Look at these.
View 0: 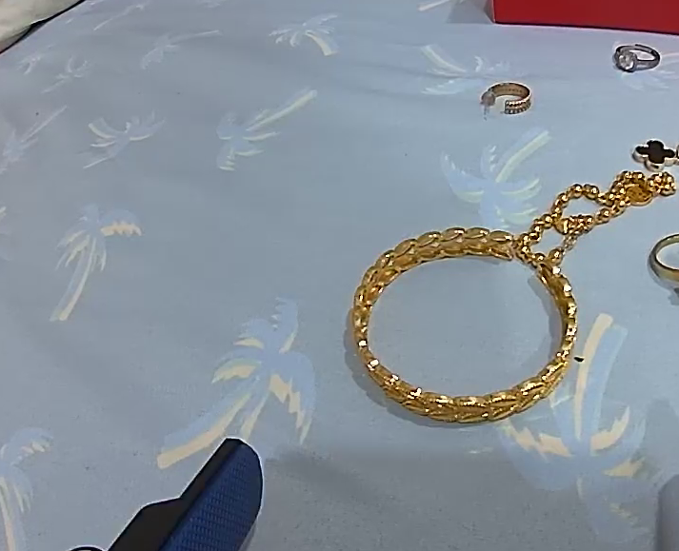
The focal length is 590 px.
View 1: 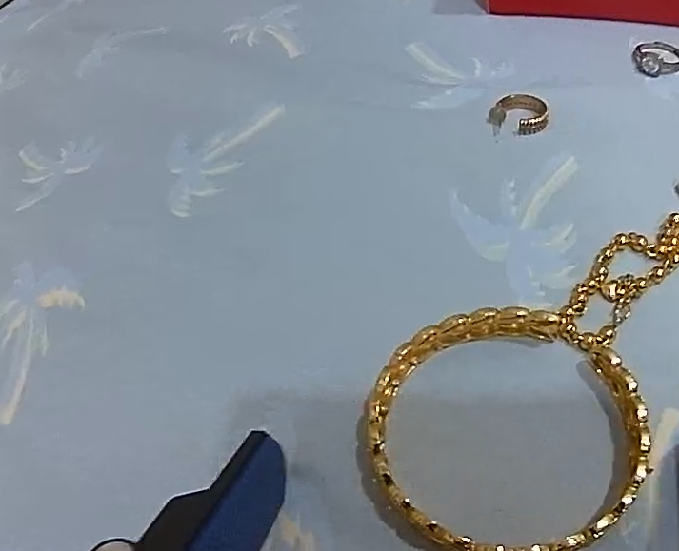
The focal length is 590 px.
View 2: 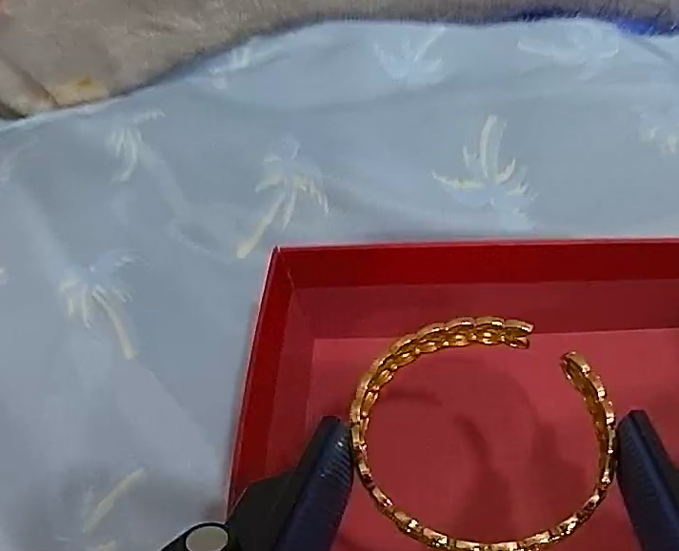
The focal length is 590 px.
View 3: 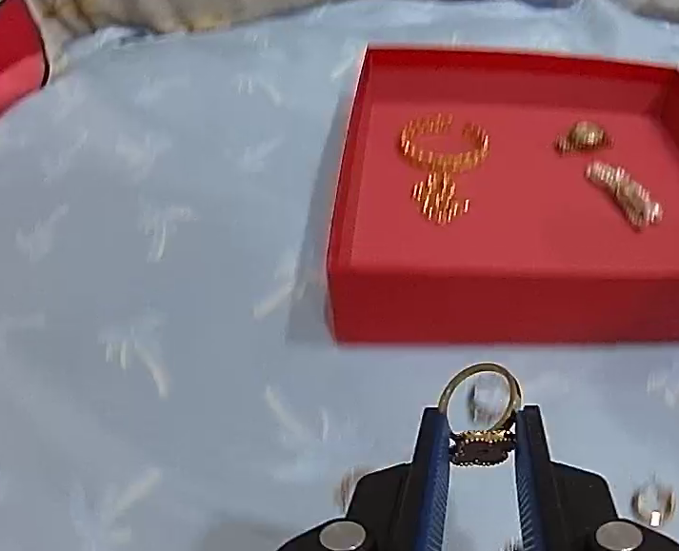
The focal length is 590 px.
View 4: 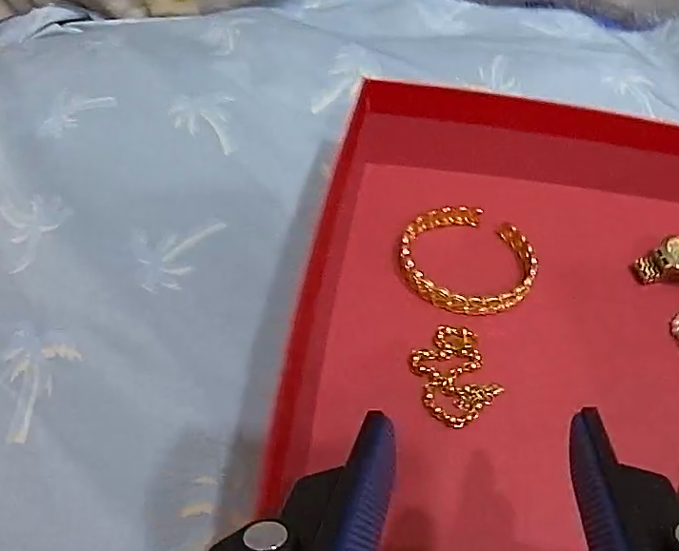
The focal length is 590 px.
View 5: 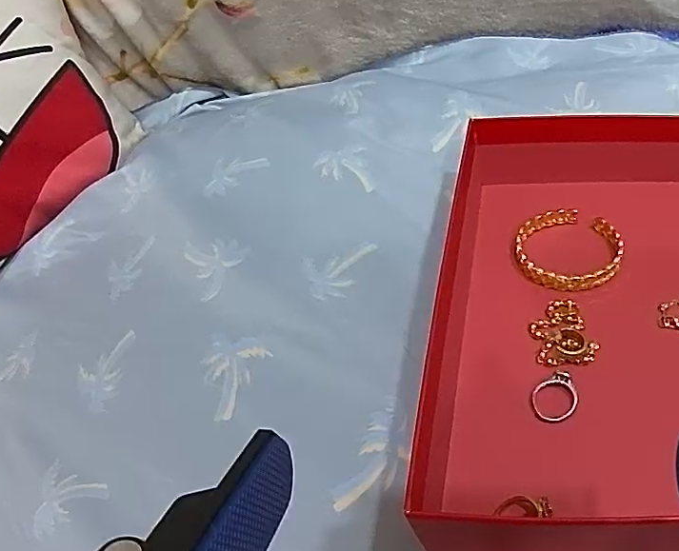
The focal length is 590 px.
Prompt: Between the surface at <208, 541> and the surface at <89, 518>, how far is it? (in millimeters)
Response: 216

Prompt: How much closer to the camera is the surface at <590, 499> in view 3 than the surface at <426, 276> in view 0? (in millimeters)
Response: 85

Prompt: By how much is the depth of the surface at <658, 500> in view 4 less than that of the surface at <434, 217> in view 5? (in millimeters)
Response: 270

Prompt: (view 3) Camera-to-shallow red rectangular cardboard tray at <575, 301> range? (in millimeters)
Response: 234

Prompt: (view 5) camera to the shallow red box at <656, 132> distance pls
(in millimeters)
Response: 298

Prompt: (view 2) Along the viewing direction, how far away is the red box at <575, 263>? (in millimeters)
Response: 168

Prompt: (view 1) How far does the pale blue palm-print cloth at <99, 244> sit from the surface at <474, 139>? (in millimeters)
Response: 126

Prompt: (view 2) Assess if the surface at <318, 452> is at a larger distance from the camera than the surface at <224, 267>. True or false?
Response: False

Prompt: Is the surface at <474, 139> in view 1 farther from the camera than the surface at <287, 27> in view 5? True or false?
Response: False

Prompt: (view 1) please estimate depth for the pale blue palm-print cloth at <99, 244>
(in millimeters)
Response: 182

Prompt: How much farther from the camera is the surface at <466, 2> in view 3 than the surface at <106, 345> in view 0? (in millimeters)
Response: 350

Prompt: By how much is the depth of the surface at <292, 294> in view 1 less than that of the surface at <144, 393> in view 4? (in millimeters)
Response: 55

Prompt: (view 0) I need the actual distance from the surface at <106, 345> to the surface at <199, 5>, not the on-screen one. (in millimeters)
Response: 283

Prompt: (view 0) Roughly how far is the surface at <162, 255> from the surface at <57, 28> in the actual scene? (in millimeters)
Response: 373

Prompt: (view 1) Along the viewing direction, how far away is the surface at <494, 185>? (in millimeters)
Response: 162

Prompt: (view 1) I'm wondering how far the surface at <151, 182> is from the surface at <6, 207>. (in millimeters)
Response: 73

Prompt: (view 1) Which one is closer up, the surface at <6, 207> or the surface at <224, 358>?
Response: surface at <224, 358>

